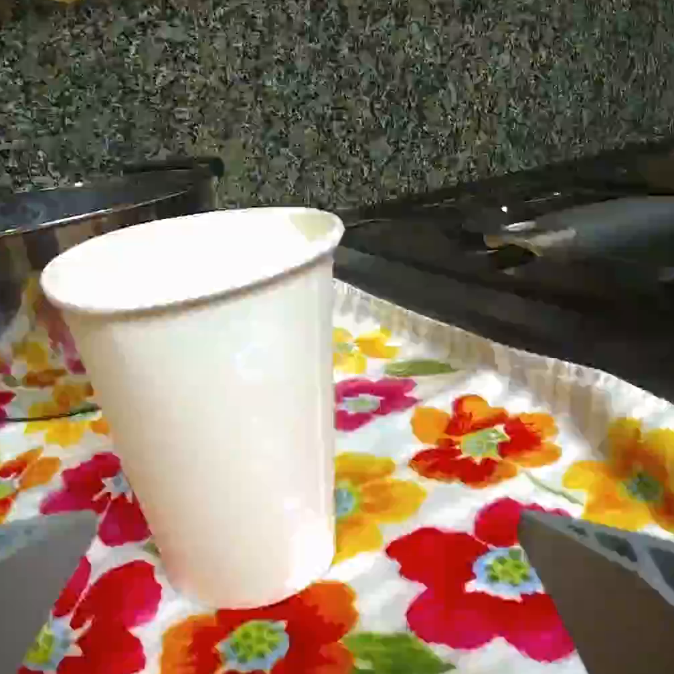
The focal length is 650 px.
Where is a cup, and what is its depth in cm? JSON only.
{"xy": [201, 325], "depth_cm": 14.9}
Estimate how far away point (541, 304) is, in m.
0.360
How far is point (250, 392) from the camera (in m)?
0.161
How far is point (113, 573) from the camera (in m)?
0.218
